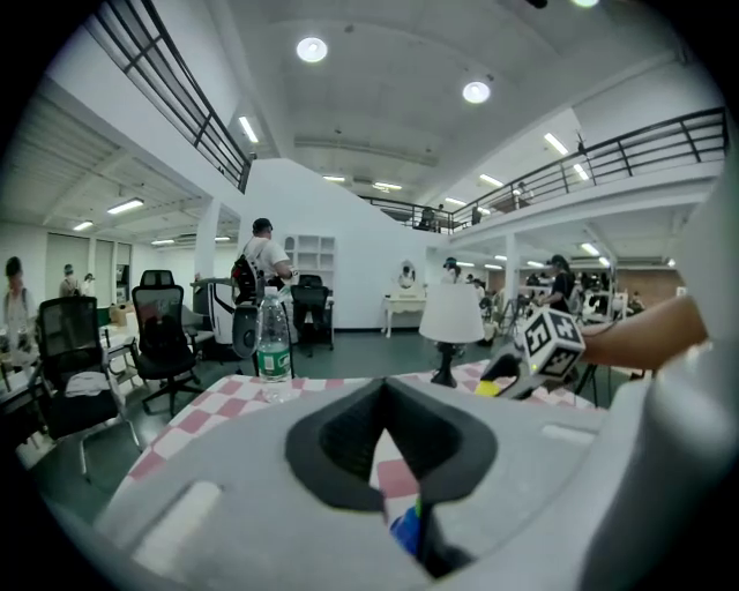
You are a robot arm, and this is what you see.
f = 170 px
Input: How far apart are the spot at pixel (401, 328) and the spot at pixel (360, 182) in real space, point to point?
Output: 582.6 cm
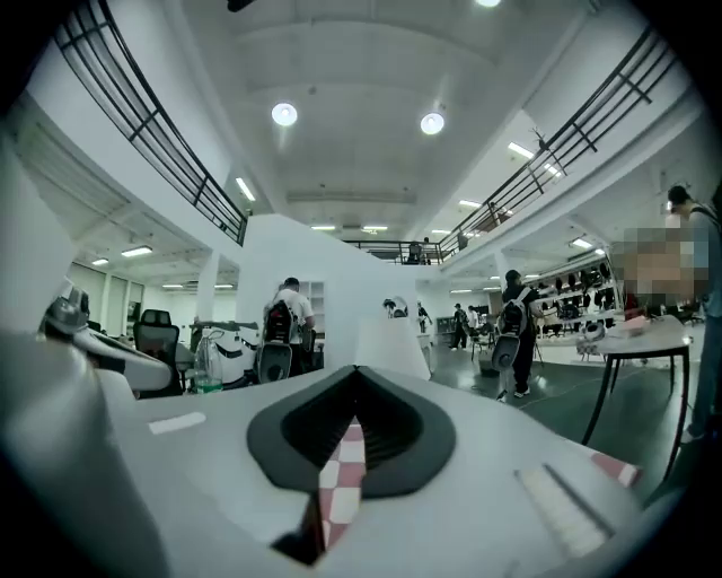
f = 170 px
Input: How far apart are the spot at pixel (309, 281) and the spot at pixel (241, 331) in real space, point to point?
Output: 142.6 cm
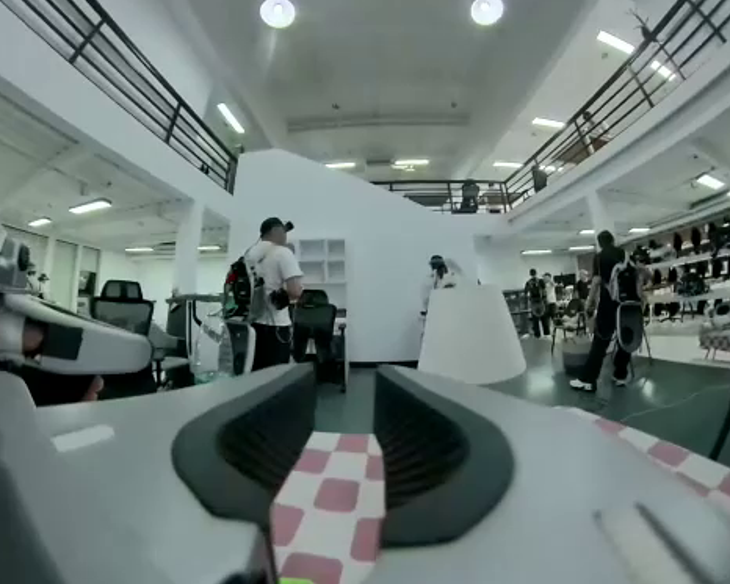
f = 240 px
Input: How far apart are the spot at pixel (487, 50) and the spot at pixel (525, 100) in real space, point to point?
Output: 127.8 cm
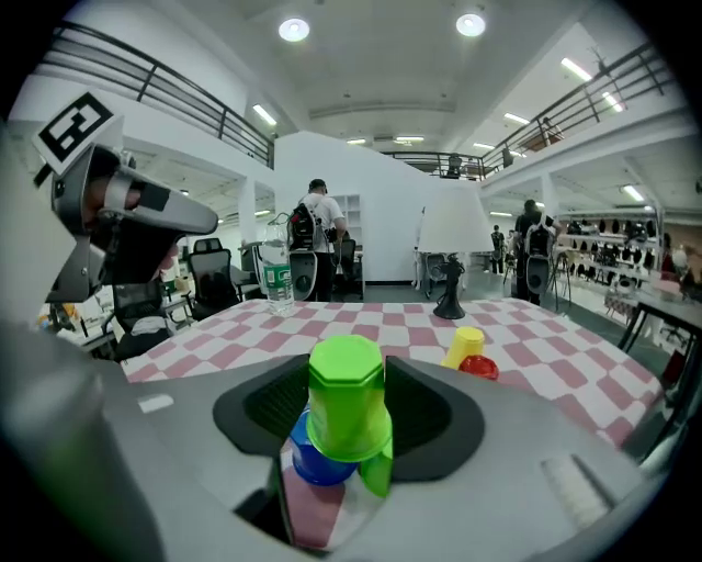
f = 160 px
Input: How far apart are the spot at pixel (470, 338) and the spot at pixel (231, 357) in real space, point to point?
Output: 44.7 cm
